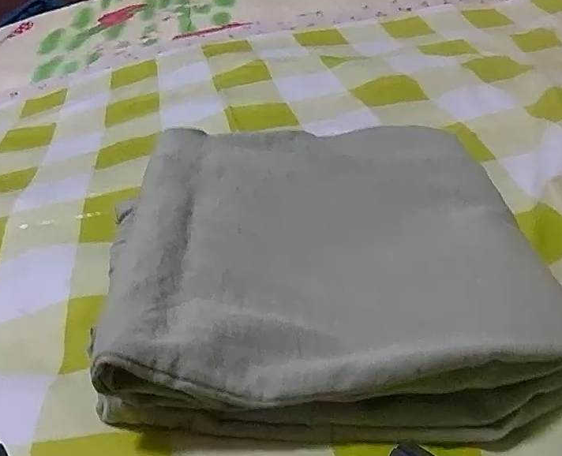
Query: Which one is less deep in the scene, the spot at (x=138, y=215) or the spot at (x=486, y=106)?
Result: Weighing the spot at (x=138, y=215) against the spot at (x=486, y=106) for camera distance, the nearer is the spot at (x=138, y=215).
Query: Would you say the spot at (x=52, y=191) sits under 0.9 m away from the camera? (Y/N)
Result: Y
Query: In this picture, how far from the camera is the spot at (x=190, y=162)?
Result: The distance between the lens and the spot at (x=190, y=162) is 0.322 m.
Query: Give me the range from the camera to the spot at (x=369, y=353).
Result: The spot at (x=369, y=353) is at a depth of 0.201 m.
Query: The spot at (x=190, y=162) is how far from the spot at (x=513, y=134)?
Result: The Euclidean distance from the spot at (x=513, y=134) to the spot at (x=190, y=162) measures 0.223 m.
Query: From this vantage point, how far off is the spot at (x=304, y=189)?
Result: From the viewpoint of this photo, the spot at (x=304, y=189) is 0.307 m away.
